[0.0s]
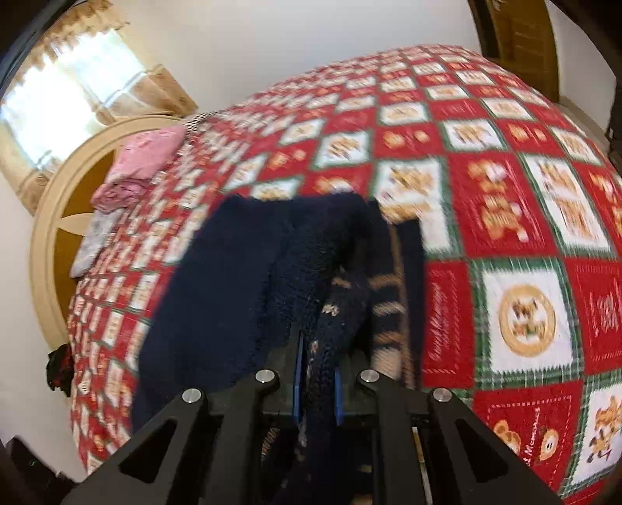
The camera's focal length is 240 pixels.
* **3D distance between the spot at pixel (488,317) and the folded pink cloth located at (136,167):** 134.6 cm
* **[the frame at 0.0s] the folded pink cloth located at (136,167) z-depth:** 86.4 cm
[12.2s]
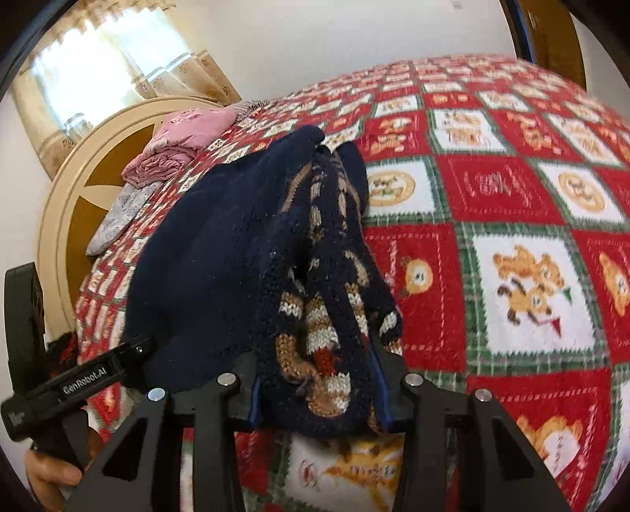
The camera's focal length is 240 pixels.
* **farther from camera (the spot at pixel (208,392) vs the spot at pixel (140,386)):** The spot at pixel (140,386)
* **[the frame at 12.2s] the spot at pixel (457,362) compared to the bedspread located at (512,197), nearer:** The spot at pixel (457,362)
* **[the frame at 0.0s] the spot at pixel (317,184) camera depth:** 29.7 cm
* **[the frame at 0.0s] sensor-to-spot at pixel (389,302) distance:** 14.2 cm
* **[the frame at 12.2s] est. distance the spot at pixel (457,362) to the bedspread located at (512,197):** 13.6 cm
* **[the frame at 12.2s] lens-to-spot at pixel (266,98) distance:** 165.2 cm
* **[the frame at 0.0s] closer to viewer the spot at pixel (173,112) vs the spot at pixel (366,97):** The spot at pixel (366,97)
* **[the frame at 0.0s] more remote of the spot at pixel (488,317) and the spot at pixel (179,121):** The spot at pixel (179,121)
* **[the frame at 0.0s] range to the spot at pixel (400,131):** 29.3 cm
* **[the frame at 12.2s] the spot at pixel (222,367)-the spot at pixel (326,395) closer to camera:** The spot at pixel (326,395)
